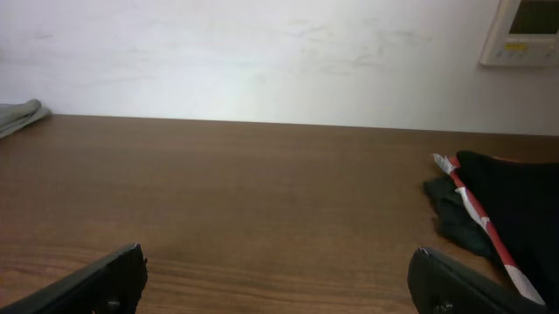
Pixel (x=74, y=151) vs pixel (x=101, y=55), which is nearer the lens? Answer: Pixel (x=74, y=151), by the look of it.
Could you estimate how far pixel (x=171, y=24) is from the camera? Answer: Maybe 55 cm.
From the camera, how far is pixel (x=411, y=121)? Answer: Roughly 60 cm.
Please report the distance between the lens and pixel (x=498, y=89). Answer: 55 cm or so.
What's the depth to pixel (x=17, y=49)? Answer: 60 cm from the camera.
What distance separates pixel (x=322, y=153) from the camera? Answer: Depth: 51 cm.
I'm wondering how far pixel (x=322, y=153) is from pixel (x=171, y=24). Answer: Around 38 cm, point to point.
